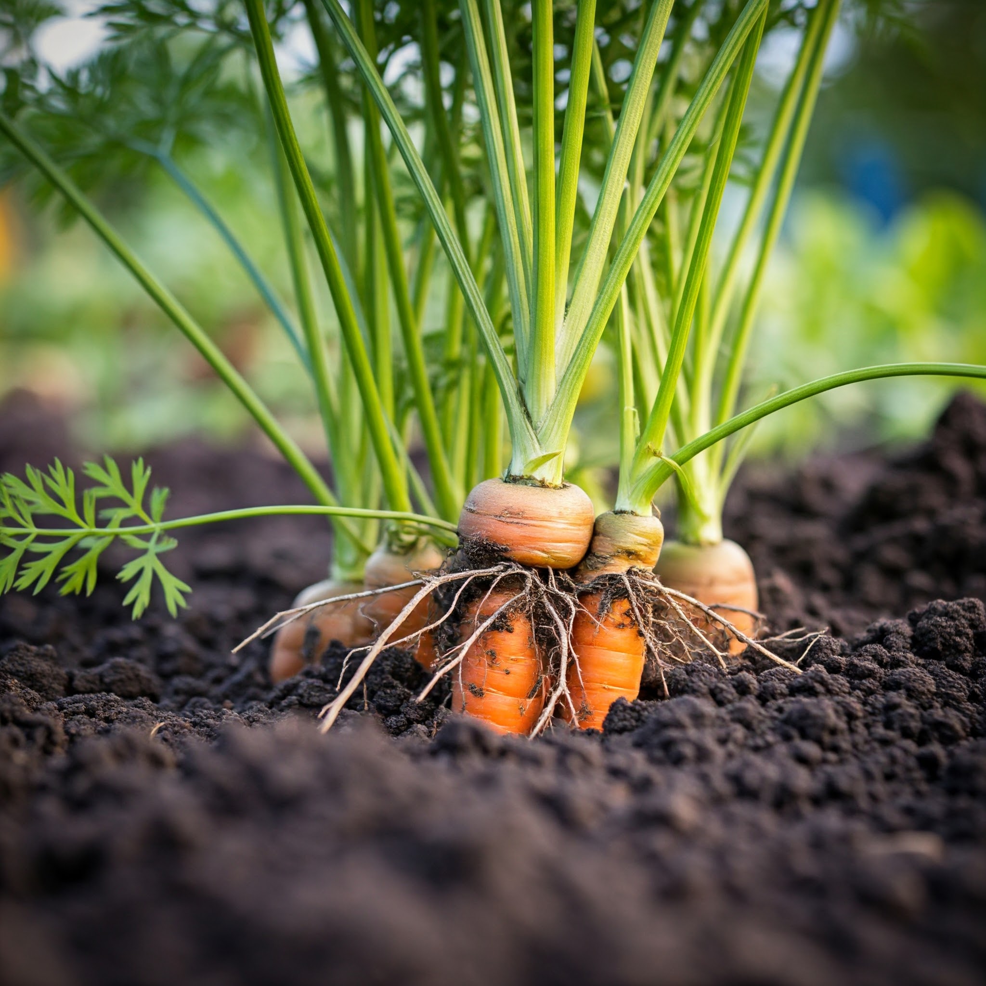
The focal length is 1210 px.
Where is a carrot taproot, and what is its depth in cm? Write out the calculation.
Pixel: (609, 619)
Edges: (590, 728), (629, 512)
Size in the image = sqrt((629 - 590)^2 + (728 - 512)^2) = 219 px
Real size: about 5.9 cm
Depth = focal length * real size / size in the image = 1210 * 5.9 / 219 = 32.6 cm
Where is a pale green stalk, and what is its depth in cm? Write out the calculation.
Pixel: (696, 265)
Edges: (633, 510), (763, 17)
Size in the image = sqrt((763 - 633)^2 + (510 - 17)^2) = 510 px
Real size: about 13.6 cm
Depth = focal length * real size / size in the image = 1210 * 13.6 / 510 = 32.3 cm
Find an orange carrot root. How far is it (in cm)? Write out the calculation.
Pixel: (499, 668)
Edges: (492, 592), (506, 733)
Size in the image = sqrt((506 - 492)^2 + (733 - 592)^2) = 142 px
Real size: about 3.7 cm
Depth = focal length * real size / size in the image = 1210 * 3.7 / 142 = 31.5 cm
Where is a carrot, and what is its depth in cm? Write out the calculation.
Pixel: (512, 645)
Edges: (492, 728), (533, 481)
Size in the image = sqrt((533 - 492)^2 + (728 - 481)^2) = 250 px
Real size: about 6.6 cm
Depth = focal length * real size / size in the image = 1210 * 6.6 / 250 = 31.9 cm
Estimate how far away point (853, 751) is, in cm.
28.3
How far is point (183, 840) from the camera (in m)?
0.229
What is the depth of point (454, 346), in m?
0.382
